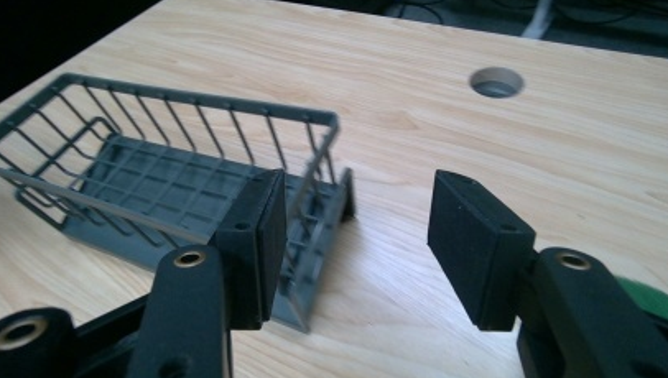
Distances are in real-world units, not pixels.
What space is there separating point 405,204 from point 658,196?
0.17 meters

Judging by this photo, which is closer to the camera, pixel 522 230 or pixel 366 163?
pixel 522 230

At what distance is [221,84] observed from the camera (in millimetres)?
409

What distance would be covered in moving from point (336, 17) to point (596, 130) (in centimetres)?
32.6

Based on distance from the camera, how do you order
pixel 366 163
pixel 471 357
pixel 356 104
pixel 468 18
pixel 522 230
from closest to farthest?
pixel 522 230 < pixel 471 357 < pixel 366 163 < pixel 356 104 < pixel 468 18

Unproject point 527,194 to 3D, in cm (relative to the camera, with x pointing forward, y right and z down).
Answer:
(26.3, 14.2, 0.4)

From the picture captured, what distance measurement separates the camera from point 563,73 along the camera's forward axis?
1.113ft

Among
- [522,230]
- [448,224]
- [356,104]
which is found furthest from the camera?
[356,104]

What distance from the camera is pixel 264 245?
0.08m

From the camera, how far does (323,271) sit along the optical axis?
24.9cm

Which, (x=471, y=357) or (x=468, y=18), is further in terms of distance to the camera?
(x=468, y=18)

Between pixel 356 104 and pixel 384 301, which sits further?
pixel 356 104

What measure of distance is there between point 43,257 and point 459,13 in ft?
5.70

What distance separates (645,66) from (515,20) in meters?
1.39

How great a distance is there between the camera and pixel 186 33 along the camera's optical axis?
1.649 ft

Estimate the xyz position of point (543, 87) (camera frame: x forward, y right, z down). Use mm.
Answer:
(331, 195, -94)

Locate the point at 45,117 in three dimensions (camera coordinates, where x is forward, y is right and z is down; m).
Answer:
(0.259, -0.213, -0.053)

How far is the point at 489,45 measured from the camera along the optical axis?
0.38m

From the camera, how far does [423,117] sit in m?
0.33

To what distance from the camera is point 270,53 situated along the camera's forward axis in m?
0.43

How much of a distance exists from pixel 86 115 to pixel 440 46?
41.8 cm

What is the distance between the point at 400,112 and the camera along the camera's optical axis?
338mm

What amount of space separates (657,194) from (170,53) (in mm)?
532
